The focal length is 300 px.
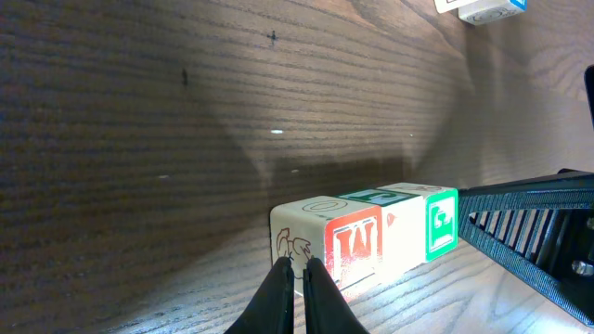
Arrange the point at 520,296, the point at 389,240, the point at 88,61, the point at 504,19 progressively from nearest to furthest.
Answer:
the point at 88,61
the point at 389,240
the point at 504,19
the point at 520,296

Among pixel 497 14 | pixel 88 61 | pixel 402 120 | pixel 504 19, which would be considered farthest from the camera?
pixel 504 19

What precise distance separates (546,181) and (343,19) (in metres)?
0.118

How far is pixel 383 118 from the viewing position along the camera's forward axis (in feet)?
0.514

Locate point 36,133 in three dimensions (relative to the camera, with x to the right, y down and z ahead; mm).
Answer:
(-64, -8, 73)

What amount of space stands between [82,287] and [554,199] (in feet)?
0.595

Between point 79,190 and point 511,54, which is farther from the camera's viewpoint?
point 511,54

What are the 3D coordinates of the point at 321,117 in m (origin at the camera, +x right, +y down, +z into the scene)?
(0.010, -0.022, 0.130)

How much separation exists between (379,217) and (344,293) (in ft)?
0.094

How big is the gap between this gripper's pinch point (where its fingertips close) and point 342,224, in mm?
22

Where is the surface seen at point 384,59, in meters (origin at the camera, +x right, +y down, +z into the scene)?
(0.044, -0.055, 0.155)

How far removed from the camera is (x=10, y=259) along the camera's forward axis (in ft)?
0.234

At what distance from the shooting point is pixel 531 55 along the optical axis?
298 millimetres

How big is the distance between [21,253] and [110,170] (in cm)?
2.7

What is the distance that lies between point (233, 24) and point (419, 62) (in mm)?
118

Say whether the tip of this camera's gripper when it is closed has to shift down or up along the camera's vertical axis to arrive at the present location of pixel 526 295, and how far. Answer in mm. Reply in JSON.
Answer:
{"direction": "down", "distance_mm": 111}

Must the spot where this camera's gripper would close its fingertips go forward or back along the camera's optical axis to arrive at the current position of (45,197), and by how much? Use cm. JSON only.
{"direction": "back", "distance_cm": 2.1}

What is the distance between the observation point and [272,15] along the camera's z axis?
11.3cm

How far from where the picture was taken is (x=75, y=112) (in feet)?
0.254

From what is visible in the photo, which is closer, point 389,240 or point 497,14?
point 389,240

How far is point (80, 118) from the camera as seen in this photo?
0.078 meters

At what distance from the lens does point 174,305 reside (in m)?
0.096

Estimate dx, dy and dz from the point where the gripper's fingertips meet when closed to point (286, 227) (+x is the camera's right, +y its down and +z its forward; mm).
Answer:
(-4, -12, 13)

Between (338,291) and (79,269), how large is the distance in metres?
0.069

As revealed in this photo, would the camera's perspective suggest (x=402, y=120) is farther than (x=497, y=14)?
No

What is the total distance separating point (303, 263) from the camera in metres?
0.103

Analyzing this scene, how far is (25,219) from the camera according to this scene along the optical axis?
0.238 feet
